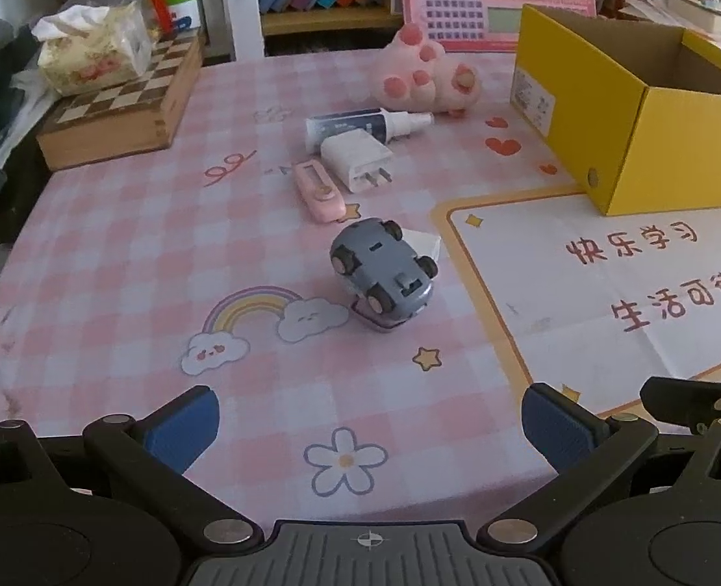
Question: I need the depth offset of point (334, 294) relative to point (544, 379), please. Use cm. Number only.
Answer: 4.8

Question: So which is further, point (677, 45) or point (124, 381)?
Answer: point (677, 45)

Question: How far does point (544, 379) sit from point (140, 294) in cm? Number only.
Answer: 26.3

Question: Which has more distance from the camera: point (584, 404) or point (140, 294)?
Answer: point (140, 294)

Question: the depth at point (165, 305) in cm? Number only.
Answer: 30.3

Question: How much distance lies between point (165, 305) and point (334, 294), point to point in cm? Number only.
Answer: 11.2

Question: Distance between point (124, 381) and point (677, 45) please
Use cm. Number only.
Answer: 65.9

